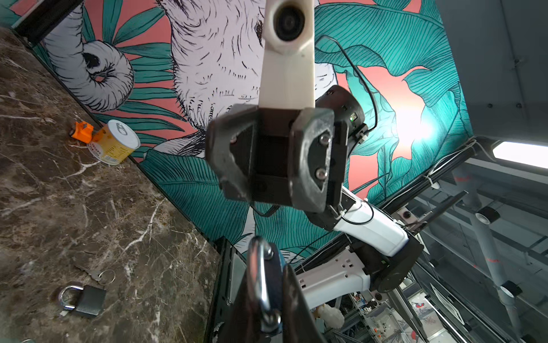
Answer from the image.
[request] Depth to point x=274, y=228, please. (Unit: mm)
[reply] Approximately 704mm.
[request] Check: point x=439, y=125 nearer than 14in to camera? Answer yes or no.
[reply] no
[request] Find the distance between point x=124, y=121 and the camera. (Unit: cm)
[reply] 56.2cm or so.
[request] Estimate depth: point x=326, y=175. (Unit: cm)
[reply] It's roughly 13.1cm from the lens.
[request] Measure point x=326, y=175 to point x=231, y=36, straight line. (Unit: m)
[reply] Around 0.550m.
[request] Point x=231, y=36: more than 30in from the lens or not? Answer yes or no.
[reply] no
